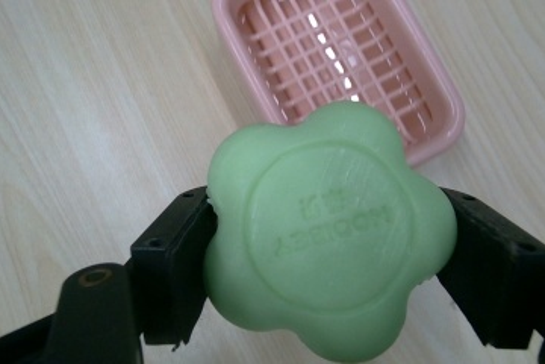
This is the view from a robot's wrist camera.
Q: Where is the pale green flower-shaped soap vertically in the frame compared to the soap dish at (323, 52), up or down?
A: down
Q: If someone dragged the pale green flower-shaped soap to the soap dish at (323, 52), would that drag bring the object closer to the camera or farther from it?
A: farther
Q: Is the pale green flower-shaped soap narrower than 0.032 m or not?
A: No.
